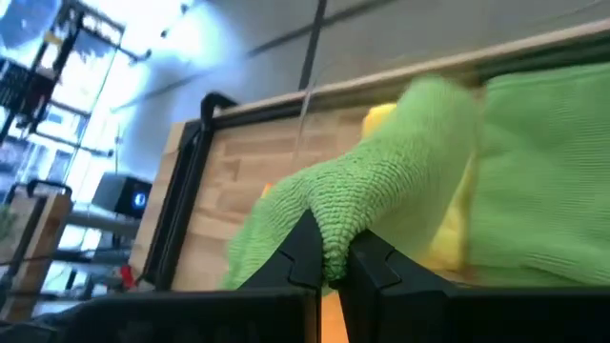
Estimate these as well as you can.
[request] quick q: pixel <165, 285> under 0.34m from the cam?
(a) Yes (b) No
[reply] b
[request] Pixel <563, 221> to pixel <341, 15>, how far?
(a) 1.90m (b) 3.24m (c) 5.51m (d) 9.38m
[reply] a
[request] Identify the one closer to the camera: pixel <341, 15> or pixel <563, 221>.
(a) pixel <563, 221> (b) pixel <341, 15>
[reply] a
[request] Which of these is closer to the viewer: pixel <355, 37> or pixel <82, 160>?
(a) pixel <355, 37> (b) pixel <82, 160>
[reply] a
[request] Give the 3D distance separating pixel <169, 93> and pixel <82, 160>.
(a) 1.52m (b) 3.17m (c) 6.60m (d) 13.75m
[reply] a
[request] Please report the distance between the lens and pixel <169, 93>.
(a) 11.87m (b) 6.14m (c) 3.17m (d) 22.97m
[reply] c
